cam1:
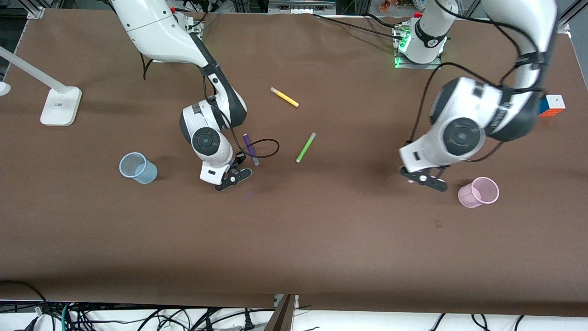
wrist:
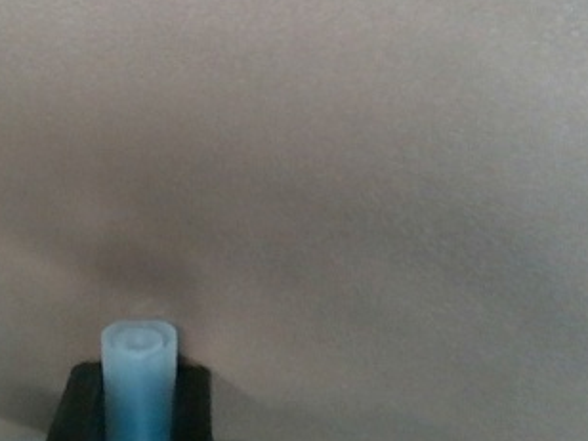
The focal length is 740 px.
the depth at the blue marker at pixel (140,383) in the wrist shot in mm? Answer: ~143 millimetres
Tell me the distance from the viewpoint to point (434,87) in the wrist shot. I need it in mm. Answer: ~143 millimetres
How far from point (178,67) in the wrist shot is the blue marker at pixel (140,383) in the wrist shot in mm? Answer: ~61 millimetres
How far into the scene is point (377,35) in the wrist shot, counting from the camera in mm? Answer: ~138 millimetres
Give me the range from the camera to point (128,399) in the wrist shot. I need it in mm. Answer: ~144 millimetres
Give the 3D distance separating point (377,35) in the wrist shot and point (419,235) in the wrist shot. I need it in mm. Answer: ~41 millimetres
